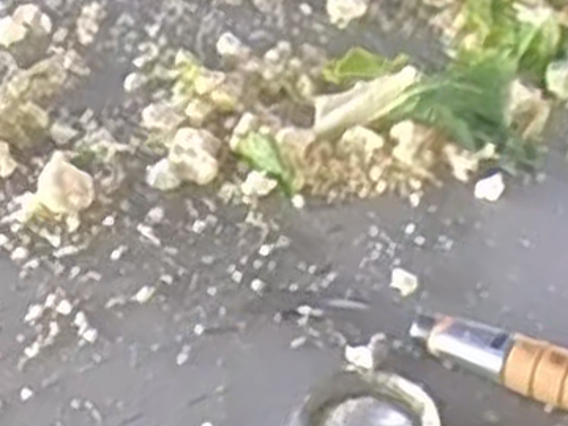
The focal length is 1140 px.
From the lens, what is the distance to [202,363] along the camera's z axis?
564mm

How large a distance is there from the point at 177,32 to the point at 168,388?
338 mm

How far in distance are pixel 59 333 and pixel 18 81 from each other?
0.25 m

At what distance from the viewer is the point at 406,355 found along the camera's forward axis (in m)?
0.56

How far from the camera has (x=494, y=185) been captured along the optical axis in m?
0.66

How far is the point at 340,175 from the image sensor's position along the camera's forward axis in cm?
66.9

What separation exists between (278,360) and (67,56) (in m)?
0.33

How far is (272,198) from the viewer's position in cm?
65.7

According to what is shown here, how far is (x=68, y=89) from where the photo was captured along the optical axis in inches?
29.75

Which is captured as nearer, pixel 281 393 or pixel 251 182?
pixel 281 393

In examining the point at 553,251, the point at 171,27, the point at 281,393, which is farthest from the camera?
the point at 171,27

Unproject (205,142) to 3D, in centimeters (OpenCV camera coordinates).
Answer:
(-4.8, -4.3, 68.9)

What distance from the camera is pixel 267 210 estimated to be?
2.139 feet

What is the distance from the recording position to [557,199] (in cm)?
66.3

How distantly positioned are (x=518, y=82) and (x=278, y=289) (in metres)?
0.22

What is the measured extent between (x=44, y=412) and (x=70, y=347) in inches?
1.63

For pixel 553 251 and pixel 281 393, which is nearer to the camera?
pixel 281 393

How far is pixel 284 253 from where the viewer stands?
2.047 ft

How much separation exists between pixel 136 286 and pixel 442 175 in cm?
19.3

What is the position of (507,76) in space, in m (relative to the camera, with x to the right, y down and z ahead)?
(0.137, -0.084, 0.714)

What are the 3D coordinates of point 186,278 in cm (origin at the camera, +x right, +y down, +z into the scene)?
(-5.2, 3.5, 61.1)

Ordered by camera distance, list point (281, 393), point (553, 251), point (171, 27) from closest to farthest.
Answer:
point (281, 393) < point (553, 251) < point (171, 27)
